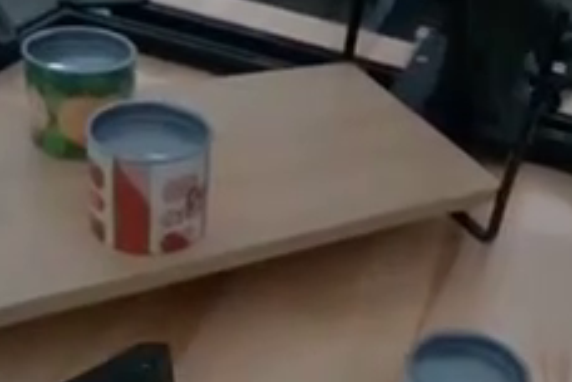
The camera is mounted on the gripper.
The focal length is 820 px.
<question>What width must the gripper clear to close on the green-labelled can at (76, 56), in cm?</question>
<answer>Maybe 5.6 centimeters.</answer>
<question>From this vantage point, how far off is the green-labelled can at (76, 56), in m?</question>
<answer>Maybe 0.467 meters.</answer>
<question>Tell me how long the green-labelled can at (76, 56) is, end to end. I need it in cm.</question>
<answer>Best guess, 7.9 centimeters.</answer>
